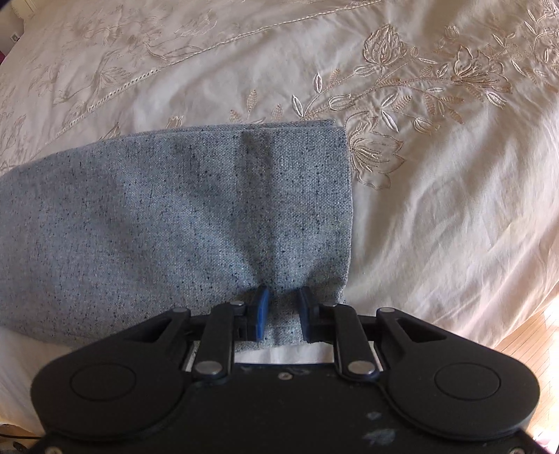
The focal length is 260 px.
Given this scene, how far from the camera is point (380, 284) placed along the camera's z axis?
0.145 meters

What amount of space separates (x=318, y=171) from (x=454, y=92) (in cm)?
13.5

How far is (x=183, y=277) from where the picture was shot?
0.443 ft

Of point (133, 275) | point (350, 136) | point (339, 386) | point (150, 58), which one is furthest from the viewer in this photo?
point (150, 58)

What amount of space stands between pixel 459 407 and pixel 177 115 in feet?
0.711

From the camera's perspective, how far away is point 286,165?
0.441ft

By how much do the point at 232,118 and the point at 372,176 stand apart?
10.4cm

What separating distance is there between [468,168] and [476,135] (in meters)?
0.029

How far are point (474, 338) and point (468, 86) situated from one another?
198 millimetres

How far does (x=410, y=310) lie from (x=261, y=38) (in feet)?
0.793

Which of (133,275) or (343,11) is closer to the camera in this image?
(133,275)

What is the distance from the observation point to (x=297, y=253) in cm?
13.6

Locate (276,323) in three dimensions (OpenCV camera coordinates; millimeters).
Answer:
(-6, 50, 135)

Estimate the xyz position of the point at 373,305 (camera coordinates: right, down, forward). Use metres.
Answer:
(0.052, 0.044, 0.147)

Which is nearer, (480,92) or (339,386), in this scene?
(339,386)

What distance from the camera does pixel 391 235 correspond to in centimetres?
14.9

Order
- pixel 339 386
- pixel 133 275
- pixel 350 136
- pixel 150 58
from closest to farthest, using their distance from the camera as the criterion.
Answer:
1. pixel 339 386
2. pixel 133 275
3. pixel 350 136
4. pixel 150 58

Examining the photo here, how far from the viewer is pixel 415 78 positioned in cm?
15.9

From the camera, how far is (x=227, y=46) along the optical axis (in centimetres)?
18.4

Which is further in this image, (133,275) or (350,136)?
(350,136)

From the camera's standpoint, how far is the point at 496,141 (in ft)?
0.440

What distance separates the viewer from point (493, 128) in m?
0.135

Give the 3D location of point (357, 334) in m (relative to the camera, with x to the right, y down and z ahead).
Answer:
(0.021, 0.031, 0.073)
